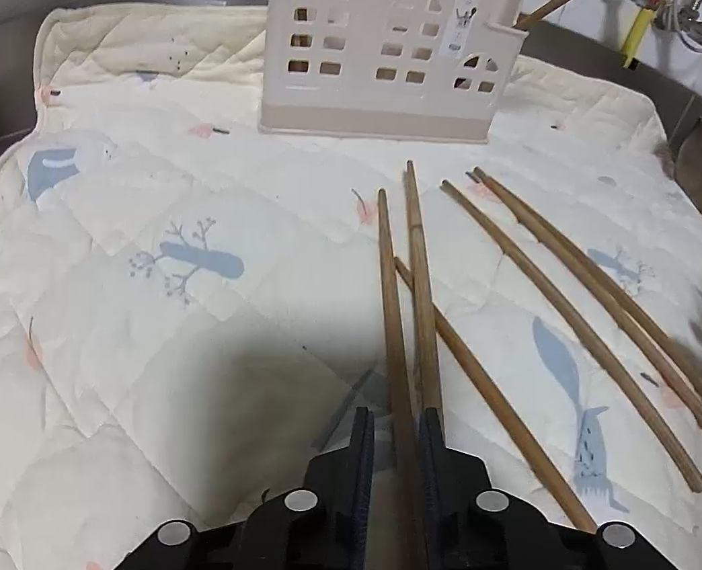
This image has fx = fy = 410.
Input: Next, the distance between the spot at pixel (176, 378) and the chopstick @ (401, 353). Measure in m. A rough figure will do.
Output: 0.09 m
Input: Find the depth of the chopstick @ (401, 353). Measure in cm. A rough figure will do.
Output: 17 cm
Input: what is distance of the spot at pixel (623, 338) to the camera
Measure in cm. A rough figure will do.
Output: 19 cm
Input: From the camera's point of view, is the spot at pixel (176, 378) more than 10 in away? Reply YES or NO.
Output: NO
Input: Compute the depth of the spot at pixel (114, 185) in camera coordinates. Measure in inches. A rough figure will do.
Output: 9 in
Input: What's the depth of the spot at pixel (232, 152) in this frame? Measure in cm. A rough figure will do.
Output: 26 cm
